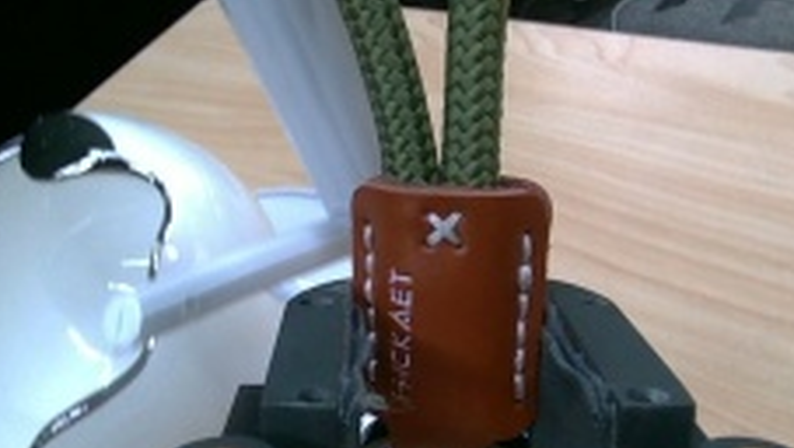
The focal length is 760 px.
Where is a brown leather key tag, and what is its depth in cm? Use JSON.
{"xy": [449, 243], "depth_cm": 8.3}
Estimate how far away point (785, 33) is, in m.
1.270
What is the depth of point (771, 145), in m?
0.294
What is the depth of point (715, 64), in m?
0.334
